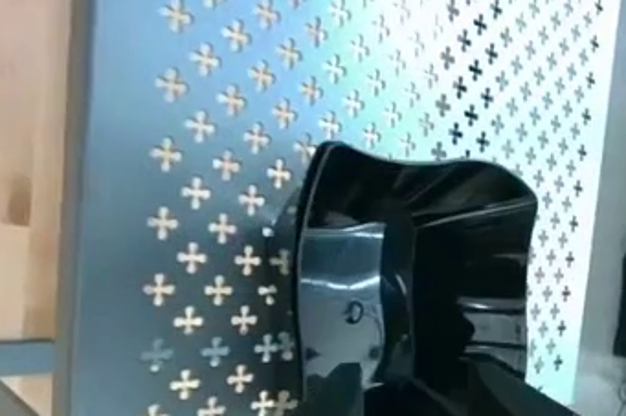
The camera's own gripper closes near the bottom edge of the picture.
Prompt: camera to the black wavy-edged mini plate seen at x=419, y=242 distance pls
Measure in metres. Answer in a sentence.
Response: It's 0.170 metres away.

